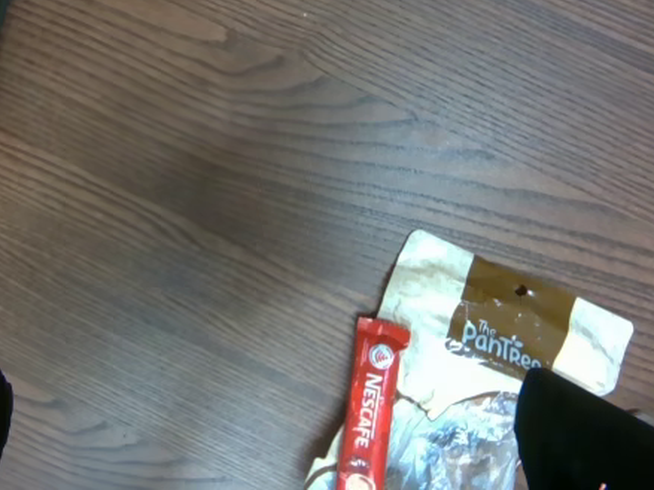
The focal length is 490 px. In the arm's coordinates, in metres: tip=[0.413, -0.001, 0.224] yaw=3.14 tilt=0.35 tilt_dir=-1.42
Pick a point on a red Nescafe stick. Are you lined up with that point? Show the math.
Red Nescafe stick: pixel (380, 335)
Going straight down, the gripper lands at: (275, 236)
Gap right in the image ≈ 0.068 m
Gap up in the image ≈ -0.060 m
Image right, in the arm's axes = (cos(yaw), sin(yaw)) = (cos(3.14), sin(3.14)) = (-1.000, 0.002)
Image up, in the arm's axes = (-sin(yaw), cos(yaw)) = (-0.002, -1.000)
Move = gap right × image right + gap up × image up = 0.068 × (-1.000, 0.002) + (-0.060) × (-0.002, -1.000) = (-0.068, 0.060) m
Target = tip + move = (0.413, -0.001) + (-0.068, 0.060) = (0.345, 0.059) m
Distance to move = √((-0.068)² + 0.060²) = 0.091 m
Lined up (within 0.02 m)? 0.091 ≥ 0.02, so no
